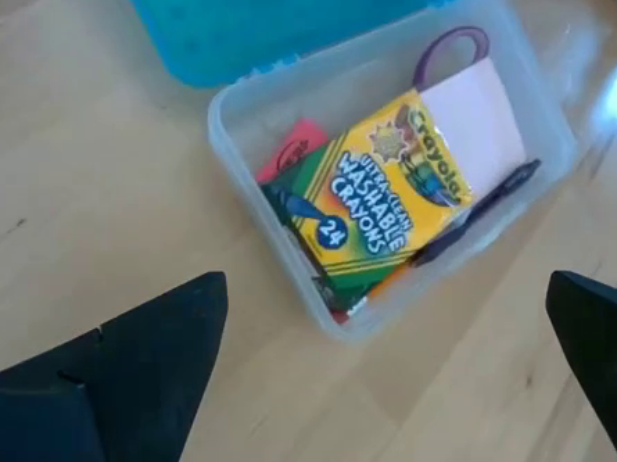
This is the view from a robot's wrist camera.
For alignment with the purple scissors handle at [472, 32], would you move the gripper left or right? Right.
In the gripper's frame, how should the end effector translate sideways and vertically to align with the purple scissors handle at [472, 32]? 7.6cm to the right and 6.9cm up.
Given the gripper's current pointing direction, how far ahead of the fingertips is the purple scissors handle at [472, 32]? 22.6cm.
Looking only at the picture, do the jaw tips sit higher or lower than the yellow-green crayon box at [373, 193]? Lower.
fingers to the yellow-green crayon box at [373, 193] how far 11.3cm.
